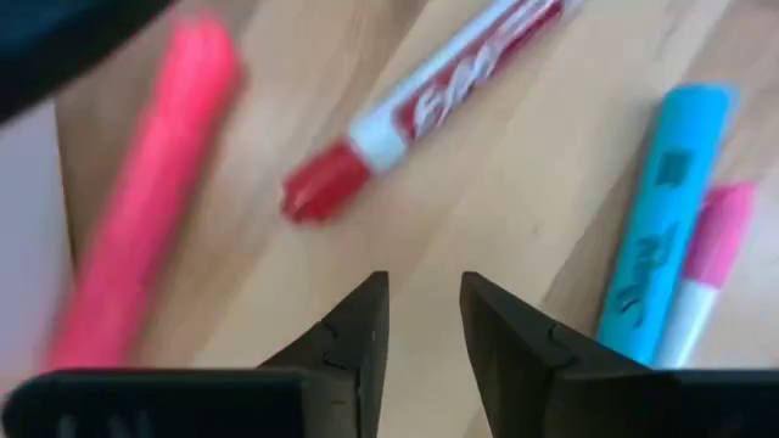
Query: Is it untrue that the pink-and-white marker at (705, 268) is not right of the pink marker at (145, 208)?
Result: Yes.
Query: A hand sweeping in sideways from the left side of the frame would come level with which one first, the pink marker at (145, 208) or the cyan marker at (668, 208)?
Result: The pink marker.
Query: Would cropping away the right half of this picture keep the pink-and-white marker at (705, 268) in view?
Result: No.
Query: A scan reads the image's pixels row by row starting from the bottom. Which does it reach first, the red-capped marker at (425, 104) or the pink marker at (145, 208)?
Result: The pink marker.
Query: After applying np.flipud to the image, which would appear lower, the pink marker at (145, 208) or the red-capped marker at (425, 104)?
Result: The red-capped marker.
